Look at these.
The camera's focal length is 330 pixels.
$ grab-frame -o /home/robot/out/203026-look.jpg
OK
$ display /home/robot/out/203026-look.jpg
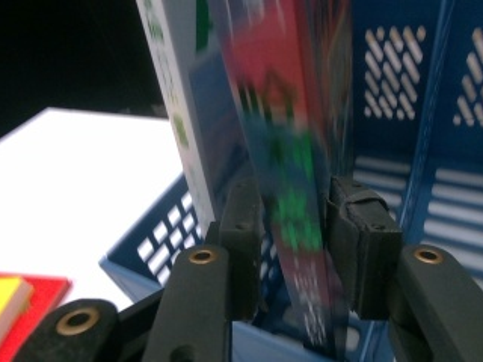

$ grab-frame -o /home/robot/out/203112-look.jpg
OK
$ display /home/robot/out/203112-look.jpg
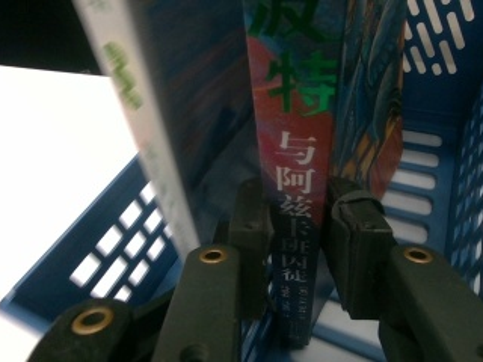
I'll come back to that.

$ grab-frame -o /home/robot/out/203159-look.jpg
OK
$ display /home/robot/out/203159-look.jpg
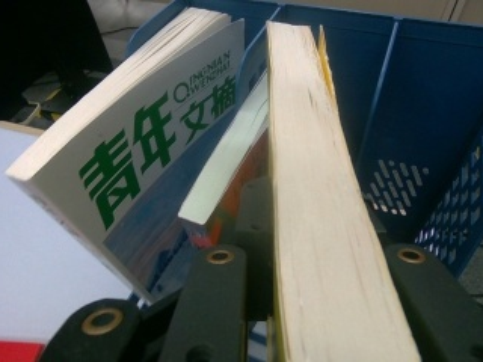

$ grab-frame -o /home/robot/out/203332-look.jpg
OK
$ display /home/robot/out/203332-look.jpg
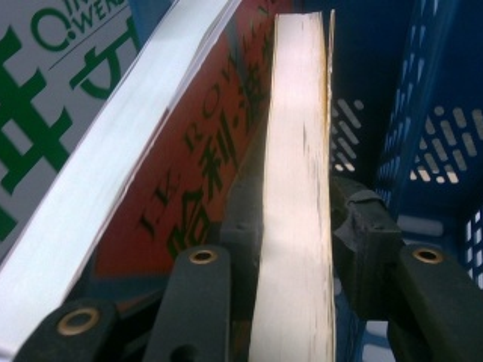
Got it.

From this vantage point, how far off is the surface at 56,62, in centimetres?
I'd estimate 13.4cm.

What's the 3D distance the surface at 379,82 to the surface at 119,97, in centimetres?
The distance is about 15.9cm.

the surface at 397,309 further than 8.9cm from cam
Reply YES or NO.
NO

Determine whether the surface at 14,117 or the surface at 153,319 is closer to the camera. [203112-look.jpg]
The surface at 153,319.

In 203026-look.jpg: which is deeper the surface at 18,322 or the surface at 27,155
The surface at 27,155 is further.

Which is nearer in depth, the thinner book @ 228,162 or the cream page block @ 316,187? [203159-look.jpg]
Closer: the cream page block

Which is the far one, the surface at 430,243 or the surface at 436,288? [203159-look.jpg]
It would be the surface at 430,243.

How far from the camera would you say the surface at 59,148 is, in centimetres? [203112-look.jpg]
Somewhere near 35.0cm.

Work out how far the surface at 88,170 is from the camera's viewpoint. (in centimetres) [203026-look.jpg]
Its depth is about 47.5cm.

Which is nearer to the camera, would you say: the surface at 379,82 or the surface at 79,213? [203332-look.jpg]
The surface at 79,213, it seems.

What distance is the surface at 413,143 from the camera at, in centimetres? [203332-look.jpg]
About 10.4cm.

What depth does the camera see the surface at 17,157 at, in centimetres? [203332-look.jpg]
It's about 13.2cm away.

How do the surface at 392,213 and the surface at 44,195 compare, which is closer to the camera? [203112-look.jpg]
The surface at 392,213 is nearer the lens.

